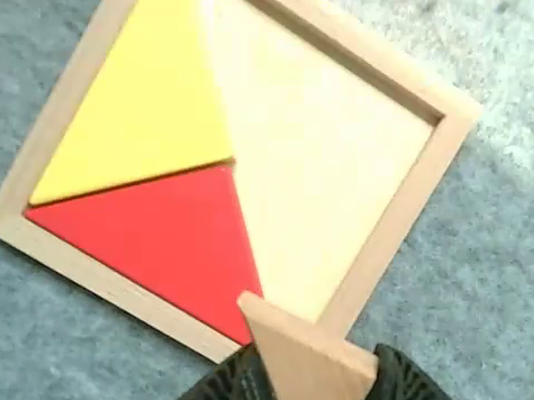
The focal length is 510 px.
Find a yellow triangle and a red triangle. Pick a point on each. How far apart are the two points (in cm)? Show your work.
Yellow triangle: pixel (147, 120), depth ~ 16.3 cm
Red triangle: pixel (170, 233), depth ~ 16.7 cm
Offset in the image plane ~ 3.6 cm
Depth offset = 16.7 - 16.3 = 0.4 cm
Total distance = sqrt(offset in the image plane**2 + depth offset**2) = sqrt(3.6**2 + 0.4**2) = 3.6 cm
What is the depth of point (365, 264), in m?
0.17
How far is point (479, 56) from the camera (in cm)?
17.8
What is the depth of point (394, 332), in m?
0.18
